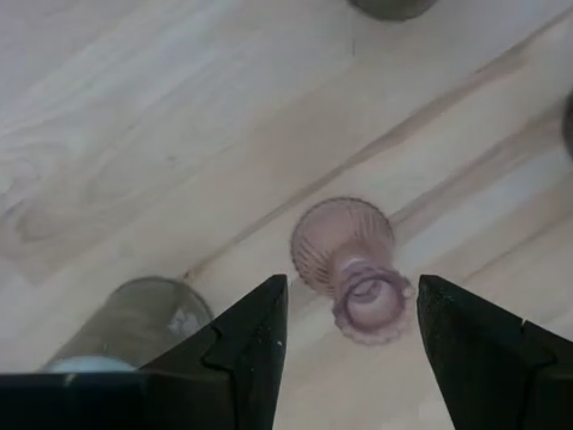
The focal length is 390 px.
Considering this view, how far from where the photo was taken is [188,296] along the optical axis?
10.06 inches

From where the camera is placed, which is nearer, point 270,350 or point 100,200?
point 270,350

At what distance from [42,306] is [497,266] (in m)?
0.316

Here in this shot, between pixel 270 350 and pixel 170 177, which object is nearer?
pixel 270 350

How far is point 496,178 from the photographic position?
25.0cm

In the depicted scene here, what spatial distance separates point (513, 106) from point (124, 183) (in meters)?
0.253

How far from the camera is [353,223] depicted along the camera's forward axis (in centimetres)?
25.1

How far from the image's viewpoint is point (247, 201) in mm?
253

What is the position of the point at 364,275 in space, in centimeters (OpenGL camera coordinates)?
(3.7, -2.9, -18.1)

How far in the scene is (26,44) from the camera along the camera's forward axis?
9.13 inches

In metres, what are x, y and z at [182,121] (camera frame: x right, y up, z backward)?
(-0.063, 0.057, -0.242)

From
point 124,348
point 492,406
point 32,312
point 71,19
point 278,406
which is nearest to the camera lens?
point 492,406

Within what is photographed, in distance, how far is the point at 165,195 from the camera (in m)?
0.253

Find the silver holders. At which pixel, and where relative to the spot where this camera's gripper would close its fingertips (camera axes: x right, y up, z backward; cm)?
(131, 321), offset (-9.8, -3.5, -9.7)

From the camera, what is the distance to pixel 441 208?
254 mm

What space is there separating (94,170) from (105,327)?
10.2cm

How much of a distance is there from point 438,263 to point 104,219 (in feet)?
0.741

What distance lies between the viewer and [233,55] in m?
0.233
